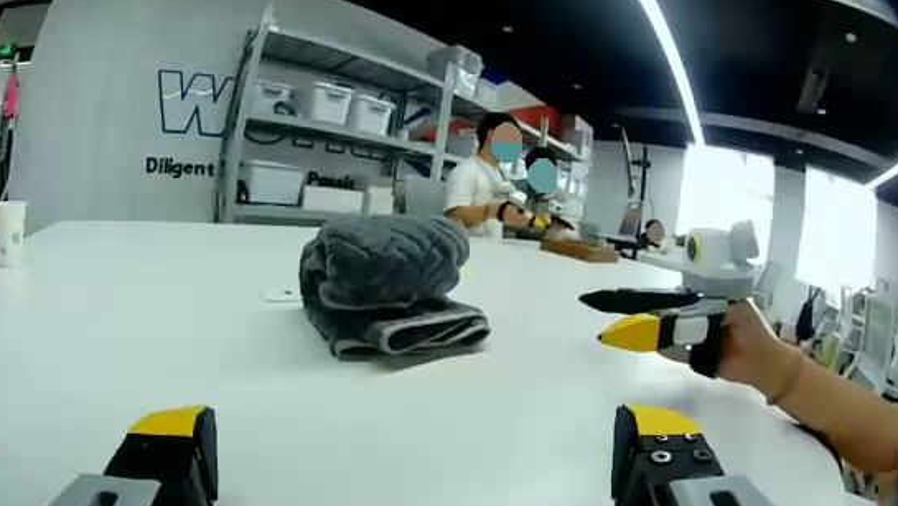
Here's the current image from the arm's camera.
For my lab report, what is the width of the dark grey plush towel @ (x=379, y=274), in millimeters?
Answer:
140 millimeters.
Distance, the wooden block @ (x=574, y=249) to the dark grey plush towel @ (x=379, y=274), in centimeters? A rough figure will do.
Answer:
121 centimeters.
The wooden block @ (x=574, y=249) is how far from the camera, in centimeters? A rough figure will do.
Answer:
127 centimeters.
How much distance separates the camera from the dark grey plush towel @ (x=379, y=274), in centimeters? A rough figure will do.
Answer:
25 centimeters.
